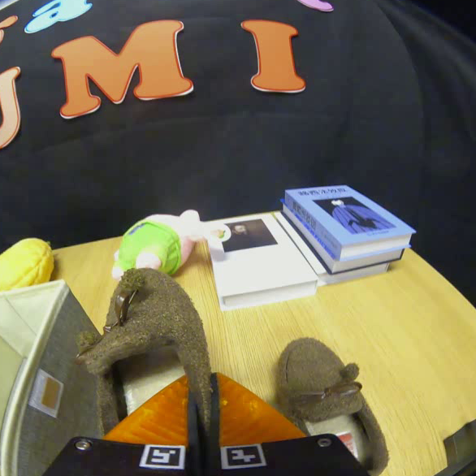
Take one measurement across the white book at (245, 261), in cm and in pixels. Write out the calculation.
Physical size ≈ 15.8 cm
Opposite edges: (213, 267), (300, 251)
Apparent size = √((300 - 213)² + (267 - 251)²) = 88 px
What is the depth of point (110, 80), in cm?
48.7
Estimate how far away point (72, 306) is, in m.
0.242
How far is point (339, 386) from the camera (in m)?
0.194
